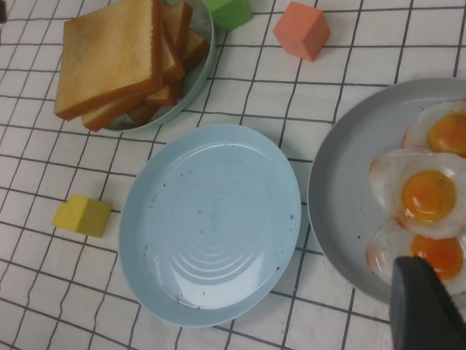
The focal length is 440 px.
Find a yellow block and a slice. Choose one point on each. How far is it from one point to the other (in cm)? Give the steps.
Yellow block: pixel (82, 214), depth ≈ 44.2 cm
Slice: pixel (110, 71), depth ≈ 44.7 cm
Difference across the image ≈ 14.7 cm
Depth difference = 44.7 - 44.2 = 0.5 cm
Distance = sqrt(difference across the image^2 + depth difference^2) = sqrt(14.7^2 + 0.5^2) = 14.7 cm
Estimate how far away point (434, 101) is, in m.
0.375
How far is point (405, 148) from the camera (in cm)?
35.4
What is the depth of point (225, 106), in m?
0.465
